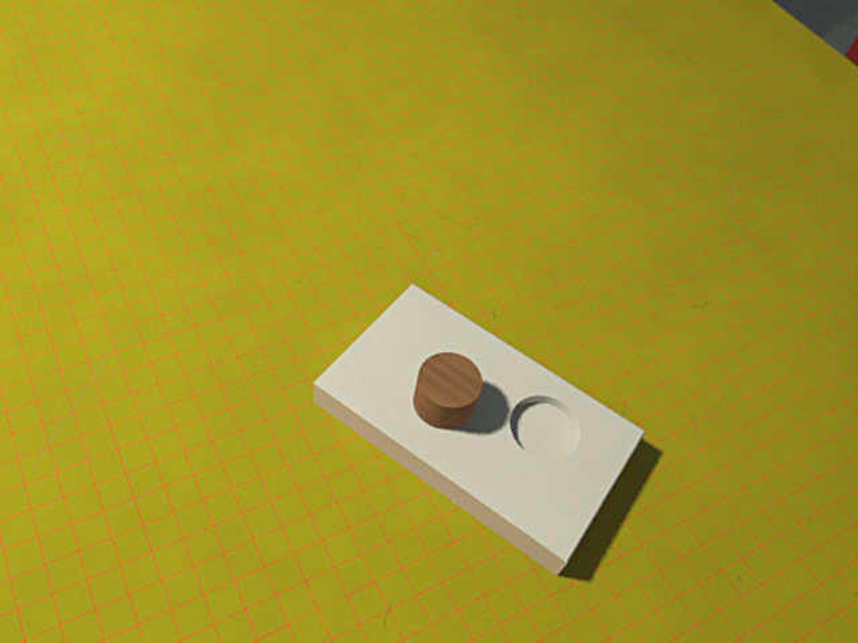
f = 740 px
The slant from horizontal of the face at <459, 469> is 0°.
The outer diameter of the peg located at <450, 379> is 2 centimeters.
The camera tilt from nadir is 37°.
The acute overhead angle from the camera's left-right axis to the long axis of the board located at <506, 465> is 35°.
